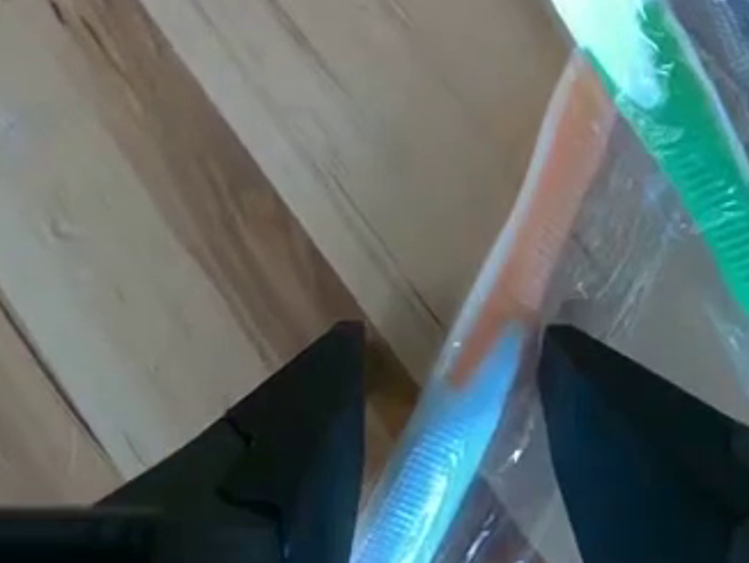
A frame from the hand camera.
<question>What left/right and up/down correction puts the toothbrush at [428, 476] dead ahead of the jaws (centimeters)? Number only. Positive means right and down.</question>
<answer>(-0.5, +1.2)</answer>
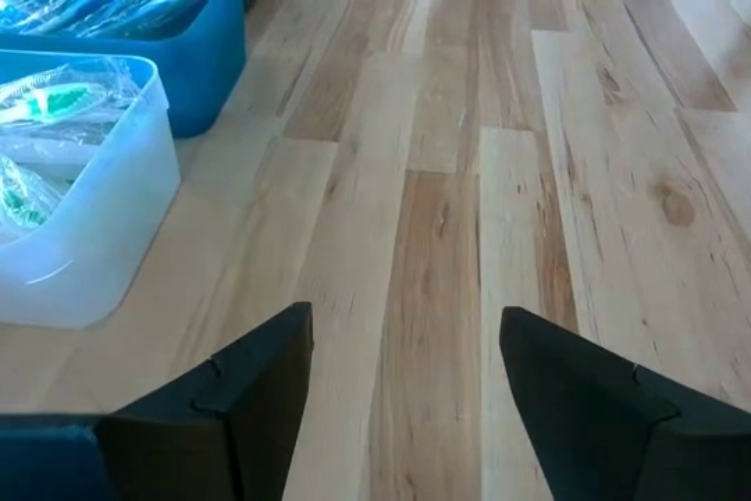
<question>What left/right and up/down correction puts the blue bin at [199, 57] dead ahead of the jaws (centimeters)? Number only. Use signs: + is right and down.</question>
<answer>(-10.7, -7.4)</answer>
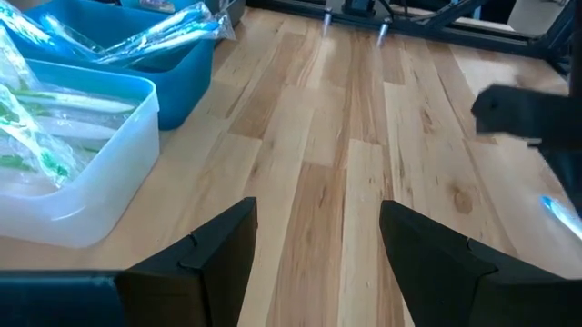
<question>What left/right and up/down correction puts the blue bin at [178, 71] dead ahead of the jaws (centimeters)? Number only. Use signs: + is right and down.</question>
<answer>(-11.2, -4.6)</answer>
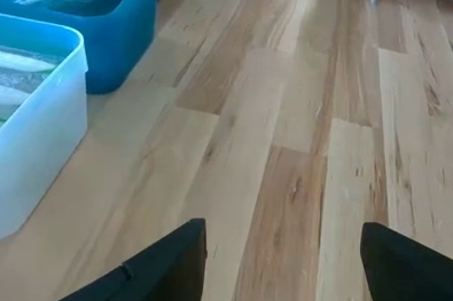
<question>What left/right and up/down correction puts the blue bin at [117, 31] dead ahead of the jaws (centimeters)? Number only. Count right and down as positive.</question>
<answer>(-10.5, -6.5)</answer>
